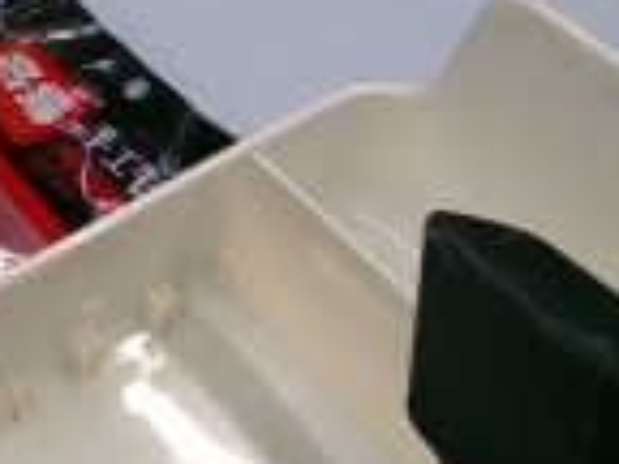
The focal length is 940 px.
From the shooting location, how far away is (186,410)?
0.824ft

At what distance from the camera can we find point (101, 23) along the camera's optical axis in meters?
0.338

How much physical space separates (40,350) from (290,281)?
0.067 metres

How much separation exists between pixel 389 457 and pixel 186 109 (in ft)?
0.395

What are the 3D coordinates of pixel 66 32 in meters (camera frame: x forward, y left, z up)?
(0.308, 0.082, 0.068)

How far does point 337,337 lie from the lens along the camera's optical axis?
0.247 m

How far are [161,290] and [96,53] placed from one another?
3.83 inches

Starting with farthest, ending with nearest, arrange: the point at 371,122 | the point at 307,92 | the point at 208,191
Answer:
the point at 307,92, the point at 371,122, the point at 208,191

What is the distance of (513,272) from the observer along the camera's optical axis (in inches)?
3.56

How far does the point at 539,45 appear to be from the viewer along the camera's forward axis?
0.802ft

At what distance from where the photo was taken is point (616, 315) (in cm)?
8.4

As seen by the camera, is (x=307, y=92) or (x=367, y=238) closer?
(x=367, y=238)

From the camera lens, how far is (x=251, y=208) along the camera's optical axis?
248mm

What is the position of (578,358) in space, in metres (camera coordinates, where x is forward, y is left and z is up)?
(0.078, -0.020, -0.010)

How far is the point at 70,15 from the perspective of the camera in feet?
1.007

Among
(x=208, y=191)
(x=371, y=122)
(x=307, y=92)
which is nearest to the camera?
(x=208, y=191)

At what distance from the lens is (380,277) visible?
0.732ft

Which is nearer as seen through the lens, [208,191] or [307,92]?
[208,191]

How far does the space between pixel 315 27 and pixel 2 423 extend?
19.7 cm

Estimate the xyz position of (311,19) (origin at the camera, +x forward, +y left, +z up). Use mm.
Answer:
(361, 1, 81)

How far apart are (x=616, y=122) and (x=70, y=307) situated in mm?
138
